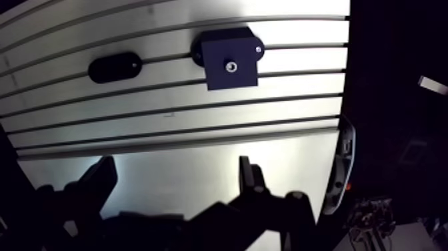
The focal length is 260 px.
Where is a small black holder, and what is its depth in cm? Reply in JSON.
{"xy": [227, 50], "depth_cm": 33.6}
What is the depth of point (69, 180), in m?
0.558
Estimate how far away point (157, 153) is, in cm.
50.9
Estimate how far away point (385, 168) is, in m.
1.917
